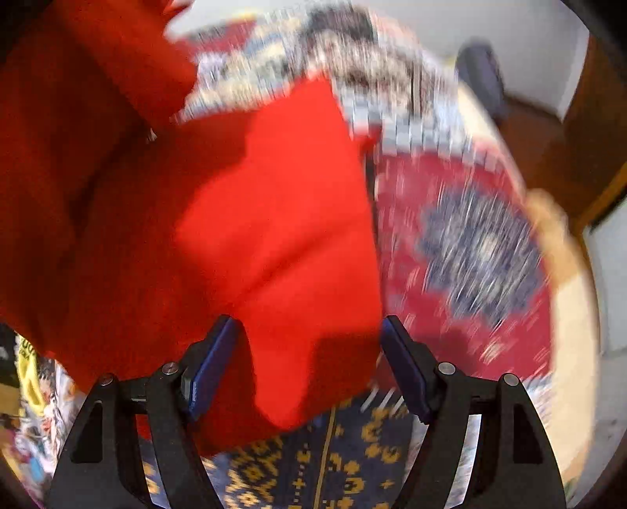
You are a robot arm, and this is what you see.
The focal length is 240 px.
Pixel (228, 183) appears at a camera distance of 153 mm.
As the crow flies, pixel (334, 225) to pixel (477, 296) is 105 mm.
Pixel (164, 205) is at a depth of 151 mm.
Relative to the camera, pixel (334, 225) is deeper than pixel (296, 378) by 26 mm.
